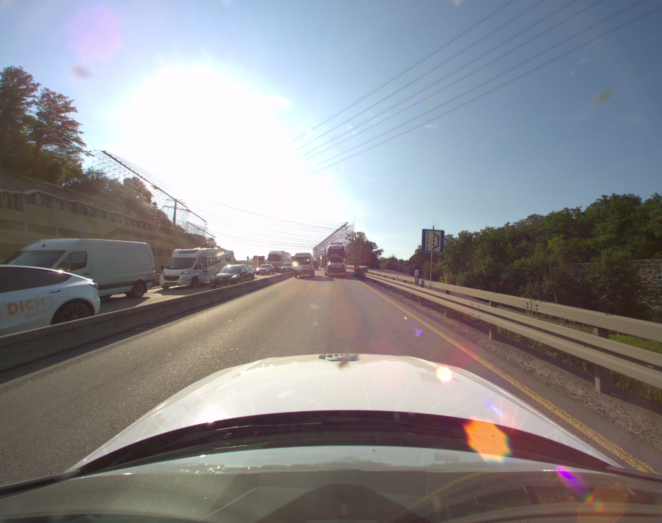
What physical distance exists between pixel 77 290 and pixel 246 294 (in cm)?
730

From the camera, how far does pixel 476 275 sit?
66153 millimetres

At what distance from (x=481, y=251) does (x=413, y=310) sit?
8014 cm

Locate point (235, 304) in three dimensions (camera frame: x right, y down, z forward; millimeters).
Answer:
(-3931, 1713, 9704)

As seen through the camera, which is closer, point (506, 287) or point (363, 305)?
point (363, 305)

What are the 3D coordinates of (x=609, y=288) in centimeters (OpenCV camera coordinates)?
(4848, 495, 4383)

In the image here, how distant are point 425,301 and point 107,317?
10200 mm

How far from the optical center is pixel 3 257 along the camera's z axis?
3773cm

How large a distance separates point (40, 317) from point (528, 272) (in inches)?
2868

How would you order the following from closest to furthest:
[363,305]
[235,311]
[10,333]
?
[10,333] < [235,311] < [363,305]

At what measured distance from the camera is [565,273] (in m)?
51.7

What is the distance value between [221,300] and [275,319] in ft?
16.1

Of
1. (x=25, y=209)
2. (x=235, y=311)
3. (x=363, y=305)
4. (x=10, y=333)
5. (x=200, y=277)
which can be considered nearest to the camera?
(x=10, y=333)

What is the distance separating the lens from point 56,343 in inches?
173

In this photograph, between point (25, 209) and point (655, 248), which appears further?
point (655, 248)

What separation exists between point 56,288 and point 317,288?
10958mm

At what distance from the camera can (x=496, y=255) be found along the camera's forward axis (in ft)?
241

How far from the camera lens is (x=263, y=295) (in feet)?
39.9

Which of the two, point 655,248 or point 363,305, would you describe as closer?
point 363,305

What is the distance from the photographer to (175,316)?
746 cm

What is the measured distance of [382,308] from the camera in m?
8.32

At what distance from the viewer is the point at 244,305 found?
939 centimetres

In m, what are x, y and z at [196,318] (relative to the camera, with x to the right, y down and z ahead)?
(-4.07, 1.69, 7.24)
